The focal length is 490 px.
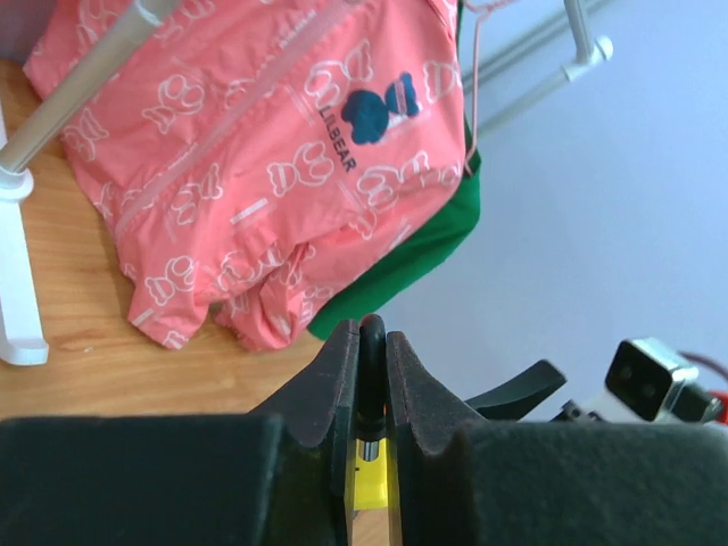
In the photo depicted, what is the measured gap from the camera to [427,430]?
0.246ft

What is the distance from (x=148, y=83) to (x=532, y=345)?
691 mm

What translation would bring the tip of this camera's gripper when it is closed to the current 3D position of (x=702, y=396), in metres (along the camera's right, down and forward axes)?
(0.197, 0.053, 0.133)

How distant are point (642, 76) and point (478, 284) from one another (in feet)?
1.418

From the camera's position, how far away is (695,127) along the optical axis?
0.745m

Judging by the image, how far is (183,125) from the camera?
18.73 inches

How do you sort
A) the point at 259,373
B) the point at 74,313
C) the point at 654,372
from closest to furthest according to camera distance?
the point at 654,372 < the point at 74,313 < the point at 259,373

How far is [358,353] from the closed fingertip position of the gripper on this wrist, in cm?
2.9

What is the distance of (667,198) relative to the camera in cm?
75.7

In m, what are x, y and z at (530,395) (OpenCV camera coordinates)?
(0.107, 0.079, 0.312)

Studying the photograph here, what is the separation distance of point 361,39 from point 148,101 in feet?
0.686

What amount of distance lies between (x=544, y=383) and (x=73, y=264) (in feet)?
1.532

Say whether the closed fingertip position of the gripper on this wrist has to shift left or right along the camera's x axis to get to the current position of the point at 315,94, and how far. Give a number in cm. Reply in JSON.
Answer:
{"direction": "left", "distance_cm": 4.4}

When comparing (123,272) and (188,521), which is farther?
(123,272)

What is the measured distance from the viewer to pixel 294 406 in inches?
3.39

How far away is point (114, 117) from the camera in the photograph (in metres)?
0.478

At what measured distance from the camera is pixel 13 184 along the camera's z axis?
46.0 cm

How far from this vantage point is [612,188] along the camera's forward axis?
2.611ft

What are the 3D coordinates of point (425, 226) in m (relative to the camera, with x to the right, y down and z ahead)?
(0.072, -0.053, 0.570)

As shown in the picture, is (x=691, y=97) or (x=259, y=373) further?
(x=691, y=97)

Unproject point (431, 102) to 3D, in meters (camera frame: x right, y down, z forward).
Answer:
(0.058, -0.147, 0.424)

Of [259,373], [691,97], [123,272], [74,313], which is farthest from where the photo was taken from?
[691,97]

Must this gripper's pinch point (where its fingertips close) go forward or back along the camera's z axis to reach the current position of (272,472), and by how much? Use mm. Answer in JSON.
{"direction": "back", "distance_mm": 115}

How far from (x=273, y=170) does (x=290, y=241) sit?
69mm

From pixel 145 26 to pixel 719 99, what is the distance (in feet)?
2.622

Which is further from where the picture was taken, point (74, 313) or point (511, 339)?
point (511, 339)

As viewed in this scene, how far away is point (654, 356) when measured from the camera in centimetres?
29.5
